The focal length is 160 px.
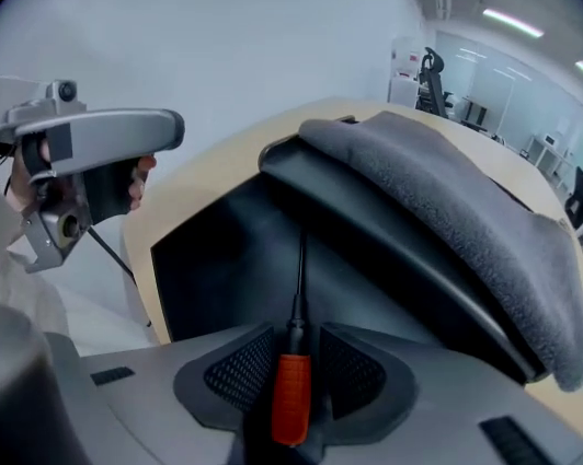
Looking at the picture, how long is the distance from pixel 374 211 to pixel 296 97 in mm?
724

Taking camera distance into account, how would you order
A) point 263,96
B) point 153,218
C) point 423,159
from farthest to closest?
point 263,96 > point 153,218 > point 423,159

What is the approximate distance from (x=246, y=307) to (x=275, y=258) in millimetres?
49

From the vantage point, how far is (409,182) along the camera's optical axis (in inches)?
3.22

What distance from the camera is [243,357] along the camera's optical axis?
0.06 m

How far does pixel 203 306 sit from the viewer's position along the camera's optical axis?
0.412 feet

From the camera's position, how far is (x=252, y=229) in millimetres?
169

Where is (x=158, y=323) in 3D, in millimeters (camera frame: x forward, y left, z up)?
(137, 145, -96)

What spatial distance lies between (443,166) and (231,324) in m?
0.20

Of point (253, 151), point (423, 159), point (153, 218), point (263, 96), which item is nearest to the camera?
point (423, 159)

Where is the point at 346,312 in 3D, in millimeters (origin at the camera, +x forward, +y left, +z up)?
(110, -41, -59)

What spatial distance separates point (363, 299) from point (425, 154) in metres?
0.12

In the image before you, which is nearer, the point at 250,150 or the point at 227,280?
the point at 227,280

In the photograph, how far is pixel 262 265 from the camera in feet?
0.48

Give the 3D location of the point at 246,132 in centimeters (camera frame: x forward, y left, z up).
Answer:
(46.5, 14.2, 30.9)

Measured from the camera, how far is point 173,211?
26.5 cm

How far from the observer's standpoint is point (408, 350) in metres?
0.04

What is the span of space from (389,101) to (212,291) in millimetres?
2221

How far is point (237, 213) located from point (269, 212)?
0.115 ft

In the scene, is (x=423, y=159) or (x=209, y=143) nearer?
(x=423, y=159)

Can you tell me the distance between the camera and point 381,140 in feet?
0.35

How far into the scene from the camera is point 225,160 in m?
0.36

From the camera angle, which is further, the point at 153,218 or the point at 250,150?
the point at 250,150
